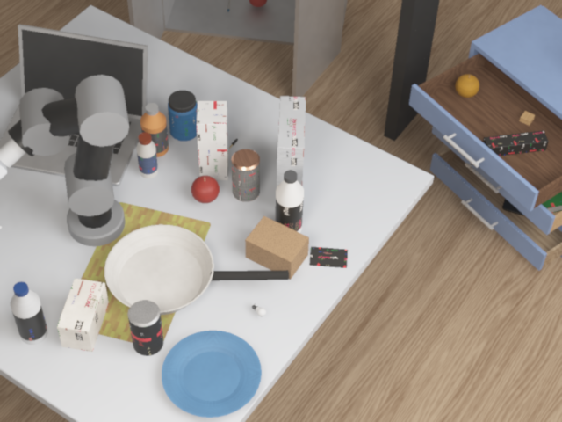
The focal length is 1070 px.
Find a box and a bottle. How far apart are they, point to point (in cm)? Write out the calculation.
Box: at (277, 246), depth ≈ 237.2 cm
Bottle: at (290, 201), depth ≈ 237.4 cm
Gap in the image plane ≈ 10.4 cm
Depth gap = 237.4 - 237.2 = 0.2 cm
Total distance = sqrt(gap in the image plane^2 + depth gap^2) = sqrt(10.4^2 + 0.2^2) = 10.4 cm
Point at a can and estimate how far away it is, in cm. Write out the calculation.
Position in the image: (246, 175)
Edge pixels: (232, 175), (259, 175)
Span in the image = 259 - 232 = 27 px
True span ≈ 6.3 cm
Distance from the camera = focal length * true span / span in the image = 1070 * 6.3 / 27 = 249.7 cm
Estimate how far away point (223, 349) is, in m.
2.273
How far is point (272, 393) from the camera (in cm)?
296.5
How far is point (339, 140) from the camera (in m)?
2.672
